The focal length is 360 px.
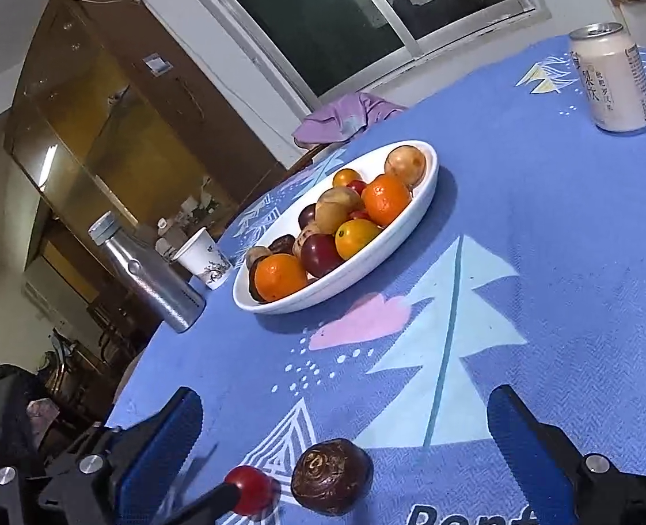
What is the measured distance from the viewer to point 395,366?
20.6cm

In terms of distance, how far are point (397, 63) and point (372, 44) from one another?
0.143 metres

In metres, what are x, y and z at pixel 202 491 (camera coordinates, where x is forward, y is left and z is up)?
(0.222, 0.097, -0.175)

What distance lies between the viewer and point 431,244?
0.274 m

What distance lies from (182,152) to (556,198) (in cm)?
132.2

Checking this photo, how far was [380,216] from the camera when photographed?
0.291 metres

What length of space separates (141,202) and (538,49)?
201.8 cm

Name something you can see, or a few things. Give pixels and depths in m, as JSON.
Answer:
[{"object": "dark brown round fruit", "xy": [332, 476], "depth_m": 0.149}, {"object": "drink can", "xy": [611, 81], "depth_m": 0.182}, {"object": "white plate", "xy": [341, 273], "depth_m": 0.258}, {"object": "red cherry tomato", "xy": [251, 490], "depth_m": 0.171}]

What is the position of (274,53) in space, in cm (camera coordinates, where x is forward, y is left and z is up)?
(145.6, 23.8, 98.6)

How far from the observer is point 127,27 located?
112.4 centimetres

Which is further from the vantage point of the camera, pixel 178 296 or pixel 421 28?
pixel 421 28

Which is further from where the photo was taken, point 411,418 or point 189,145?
point 189,145

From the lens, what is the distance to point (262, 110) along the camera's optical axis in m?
1.533

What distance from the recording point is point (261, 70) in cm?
141.3

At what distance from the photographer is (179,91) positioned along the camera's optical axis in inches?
50.40

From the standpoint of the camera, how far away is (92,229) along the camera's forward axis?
44.2 centimetres

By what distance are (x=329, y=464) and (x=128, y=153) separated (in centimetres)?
193.2

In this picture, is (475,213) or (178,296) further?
(178,296)
